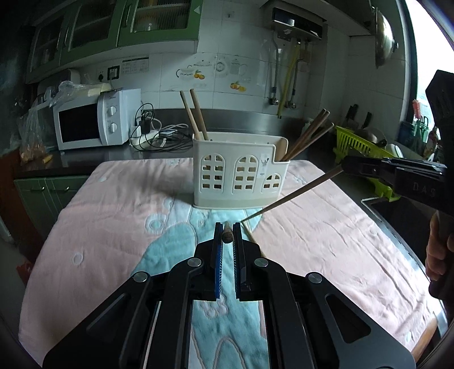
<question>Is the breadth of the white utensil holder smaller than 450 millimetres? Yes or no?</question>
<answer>yes</answer>
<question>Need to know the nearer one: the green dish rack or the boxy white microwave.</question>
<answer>the boxy white microwave</answer>
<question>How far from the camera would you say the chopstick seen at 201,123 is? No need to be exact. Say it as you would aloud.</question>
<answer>two hundred ninety-four millimetres</answer>
